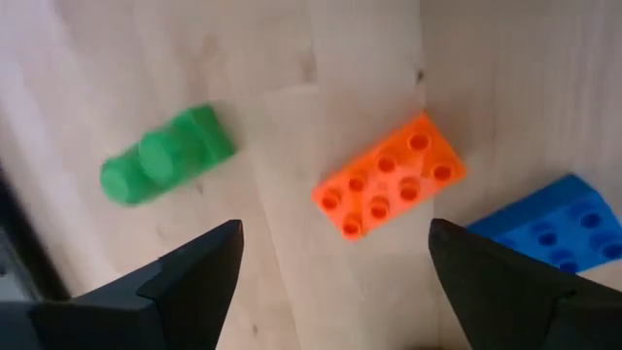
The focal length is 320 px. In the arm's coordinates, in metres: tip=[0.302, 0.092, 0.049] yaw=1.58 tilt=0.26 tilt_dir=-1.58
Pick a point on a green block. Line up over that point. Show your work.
Green block: at (178, 151)
Spot straight below the gripper: (357, 194)
Error right in the picture ≈ -0.081 m
Error up in the picture ≈ 0.019 m
Picture right, in the arm's axes = (cos(yaw), sin(yaw)) = (cos(1.58), sin(1.58)) = (-0.009, 1.000)
Picture up, in the arm's axes = (-sin(yaw), cos(yaw)) = (-1.000, -0.009)
Move = error right · picture right + error up · picture up = -0.081 · (-0.009, 1.000) + 0.019 · (-1.000, -0.009) = (-0.018, -0.081) m
Target = tip + move = (0.302, 0.092) + (-0.018, -0.081) = (0.284, 0.011) m
Distance to move = √((-0.018)² + (-0.081)²) = 0.083 m
Lined up to begin with (within 0.02 m)? 0.083 ≥ 0.02, so no
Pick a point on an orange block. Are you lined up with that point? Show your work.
Orange block: at (411, 165)
Spot straight below the gripper: (357, 194)
Error right in the picture ≈ 0.022 m
Error up in the picture ≈ 0.016 m
Picture right, in the arm's axes = (cos(yaw), sin(yaw)) = (cos(1.58), sin(1.58)) = (-0.009, 1.000)
Picture up, in the arm's axes = (-sin(yaw), cos(yaw)) = (-1.000, -0.009)
Move = error right · picture right + error up · picture up = 0.022 · (-0.009, 1.000) + 0.016 · (-1.000, -0.009) = (-0.016, 0.022) m
Target = tip + move = (0.302, 0.092) + (-0.016, 0.022) = (0.286, 0.114) m
Distance to move = √((-0.016)² + 0.022²) = 0.027 m
Lined up (within 0.02 m)? 0.027 ≥ 0.02, so no
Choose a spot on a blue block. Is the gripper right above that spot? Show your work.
Blue block: at (558, 227)
Spot straight below the gripper: (357, 194)
Error right in the picture ≈ 0.082 m
Error up in the picture ≈ -0.007 m
Picture right, in the arm's axes = (cos(yaw), sin(yaw)) = (cos(1.58), sin(1.58)) = (-0.009, 1.000)
Picture up, in the arm's axes = (-sin(yaw), cos(yaw)) = (-1.000, -0.009)
Move = error right · picture right + error up · picture up = 0.082 · (-0.009, 1.000) + (-0.007) · (-1.000, -0.009) = (0.006, 0.082) m
Target = tip + move = (0.302, 0.092) + (0.006, 0.082) = (0.308, 0.174) m
Distance to move = √(0.006² + 0.082²) = 0.082 m
Lined up (within 0.02 m)? 0.082 ≥ 0.02, so no
